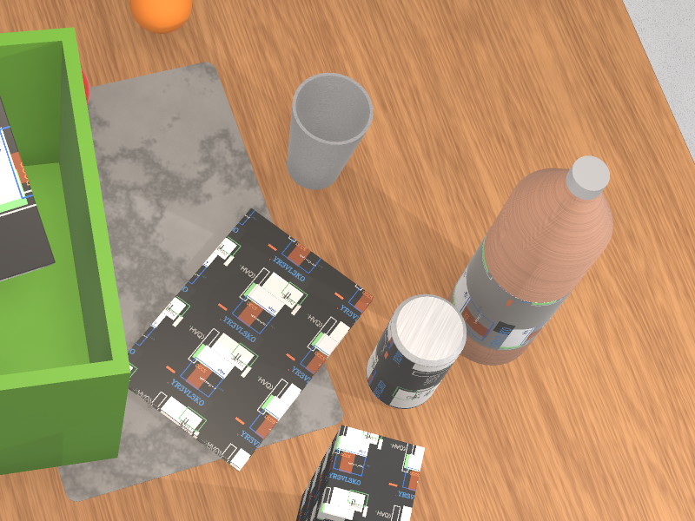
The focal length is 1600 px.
[INFO] the surface at 213,56 z-depth: 5.1 ft.
[INFO] the book at pixel 244,338 → the bottle at pixel 532,259 length: 1.0 ft.
[INFO] the can at pixel 415,351 depth estimate: 4.4 ft.
[INFO] the bottle at pixel 532,259 depth value: 4.2 ft.
[INFO] the cup at pixel 327,119 z distance from camera: 4.9 ft.
[INFO] the book at pixel 244,338 distance to camera: 4.7 ft.
[INFO] the surface at 36,236 distance from lens: 4.0 ft.
[INFO] the surface at 646,494 depth value: 4.8 ft.
